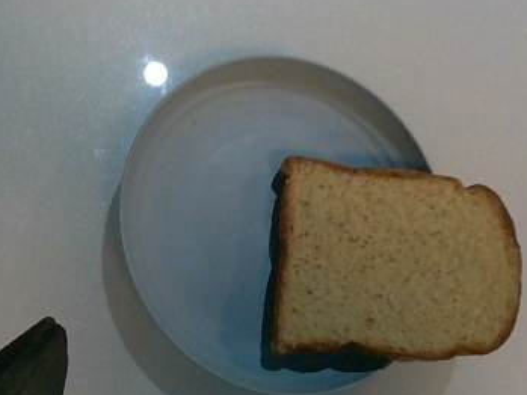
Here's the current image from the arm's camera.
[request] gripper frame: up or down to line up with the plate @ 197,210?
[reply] down
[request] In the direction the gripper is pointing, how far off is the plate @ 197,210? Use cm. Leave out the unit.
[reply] 22.4
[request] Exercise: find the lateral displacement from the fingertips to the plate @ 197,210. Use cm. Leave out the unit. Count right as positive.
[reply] -4.2
